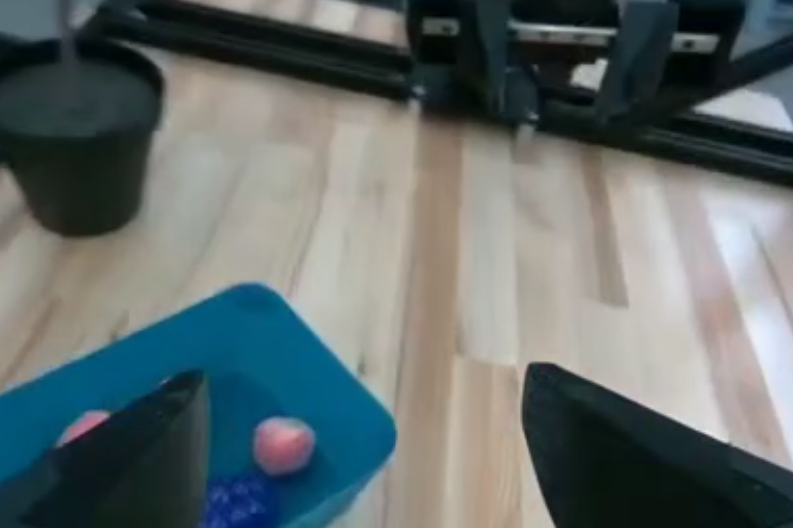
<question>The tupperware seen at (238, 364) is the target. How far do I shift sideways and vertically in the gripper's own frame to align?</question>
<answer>5.0 centimeters to the left and 13.4 centimeters down</answer>
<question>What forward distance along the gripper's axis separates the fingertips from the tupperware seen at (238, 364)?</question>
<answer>~27.2 centimeters</answer>
